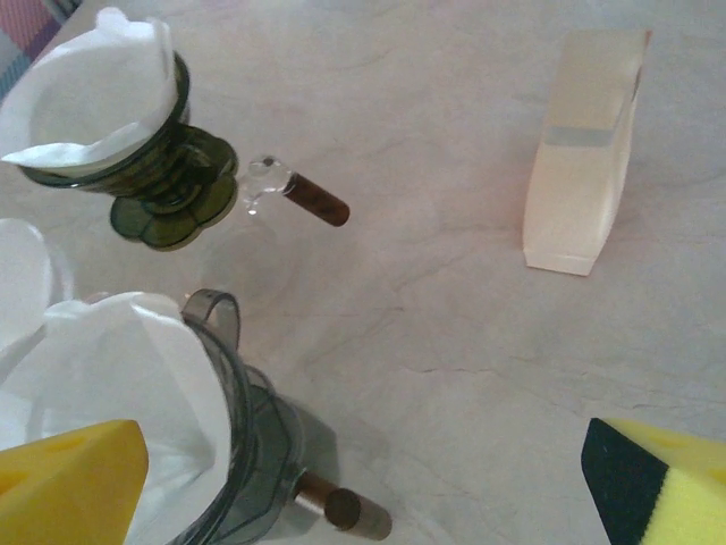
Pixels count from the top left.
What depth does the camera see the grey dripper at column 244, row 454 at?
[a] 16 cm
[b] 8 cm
a
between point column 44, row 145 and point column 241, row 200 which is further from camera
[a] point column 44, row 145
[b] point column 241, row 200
b
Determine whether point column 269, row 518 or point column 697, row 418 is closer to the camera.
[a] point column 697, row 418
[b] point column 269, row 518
b
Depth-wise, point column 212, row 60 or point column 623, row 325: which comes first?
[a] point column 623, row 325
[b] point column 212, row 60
a
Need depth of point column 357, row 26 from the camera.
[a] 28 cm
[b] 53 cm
b
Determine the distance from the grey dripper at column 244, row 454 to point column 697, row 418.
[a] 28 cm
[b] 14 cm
a
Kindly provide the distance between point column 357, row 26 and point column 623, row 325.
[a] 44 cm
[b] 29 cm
a
